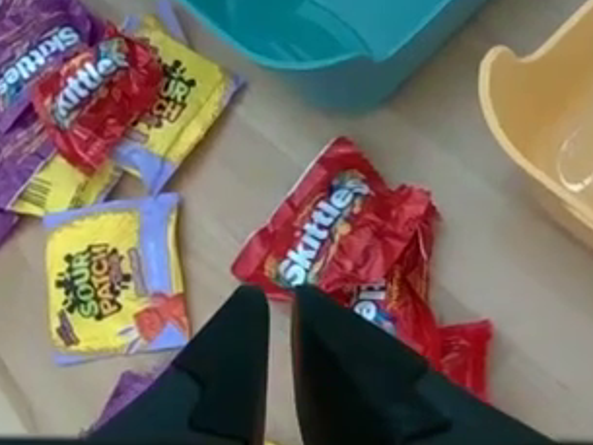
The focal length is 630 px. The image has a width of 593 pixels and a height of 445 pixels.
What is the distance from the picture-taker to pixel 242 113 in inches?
12.87

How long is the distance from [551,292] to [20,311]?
0.868ft

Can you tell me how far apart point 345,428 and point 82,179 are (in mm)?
287

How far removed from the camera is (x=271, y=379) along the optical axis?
0.940 ft

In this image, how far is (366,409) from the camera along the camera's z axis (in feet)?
0.229

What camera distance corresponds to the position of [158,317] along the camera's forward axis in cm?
30.6

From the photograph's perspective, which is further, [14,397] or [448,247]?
[14,397]

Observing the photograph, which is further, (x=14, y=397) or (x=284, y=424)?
(x=14, y=397)

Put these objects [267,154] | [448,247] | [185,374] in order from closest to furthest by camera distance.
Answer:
[185,374] < [448,247] < [267,154]

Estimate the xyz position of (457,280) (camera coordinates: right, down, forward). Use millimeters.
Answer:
(66, 24, 275)

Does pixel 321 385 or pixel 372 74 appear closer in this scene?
pixel 321 385

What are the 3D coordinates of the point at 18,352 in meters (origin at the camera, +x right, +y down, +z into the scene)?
(-0.152, 0.071, 0.330)

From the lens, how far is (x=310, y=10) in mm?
326

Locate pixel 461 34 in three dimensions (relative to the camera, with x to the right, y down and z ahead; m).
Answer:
(0.076, -0.089, 0.303)

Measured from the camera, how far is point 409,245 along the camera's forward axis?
0.264m

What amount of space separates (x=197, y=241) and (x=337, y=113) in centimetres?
9.4

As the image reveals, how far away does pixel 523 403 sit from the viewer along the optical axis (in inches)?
10.09

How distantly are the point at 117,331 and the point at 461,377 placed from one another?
0.164m

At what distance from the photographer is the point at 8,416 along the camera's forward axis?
32.2cm

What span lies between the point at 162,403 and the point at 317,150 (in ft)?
0.826

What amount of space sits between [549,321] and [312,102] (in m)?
0.138

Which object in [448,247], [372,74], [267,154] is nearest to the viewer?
[372,74]

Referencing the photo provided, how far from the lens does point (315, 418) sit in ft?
0.295
